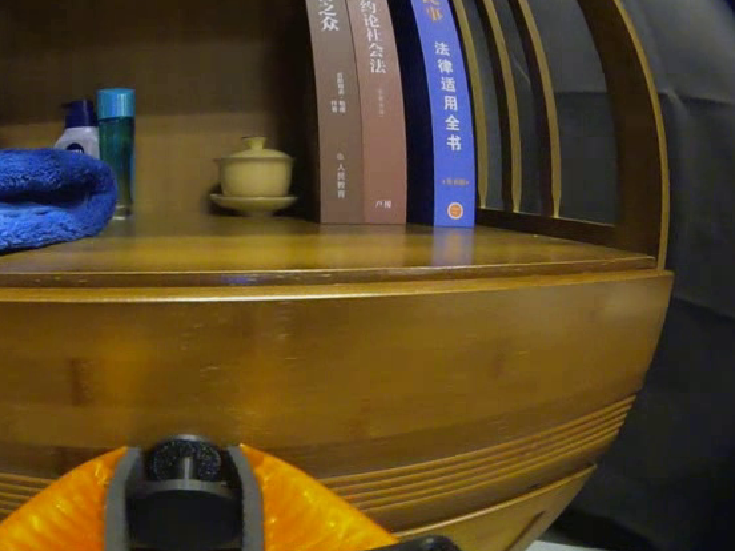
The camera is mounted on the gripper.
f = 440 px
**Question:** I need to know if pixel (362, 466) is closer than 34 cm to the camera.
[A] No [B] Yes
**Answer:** [B] Yes

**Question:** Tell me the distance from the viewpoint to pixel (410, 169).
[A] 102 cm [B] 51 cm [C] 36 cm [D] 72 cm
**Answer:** [C] 36 cm

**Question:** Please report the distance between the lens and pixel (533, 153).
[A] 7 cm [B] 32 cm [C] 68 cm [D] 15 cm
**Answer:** [B] 32 cm

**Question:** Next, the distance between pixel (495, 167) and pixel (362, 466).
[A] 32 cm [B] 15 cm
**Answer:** [A] 32 cm

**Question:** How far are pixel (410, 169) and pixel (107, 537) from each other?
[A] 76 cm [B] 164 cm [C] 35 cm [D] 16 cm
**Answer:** [C] 35 cm

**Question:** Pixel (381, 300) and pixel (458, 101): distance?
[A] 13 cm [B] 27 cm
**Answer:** [B] 27 cm

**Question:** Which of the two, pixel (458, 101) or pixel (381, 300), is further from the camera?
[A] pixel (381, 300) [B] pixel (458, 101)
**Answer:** [B] pixel (458, 101)

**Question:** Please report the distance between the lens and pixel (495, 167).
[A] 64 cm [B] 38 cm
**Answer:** [B] 38 cm

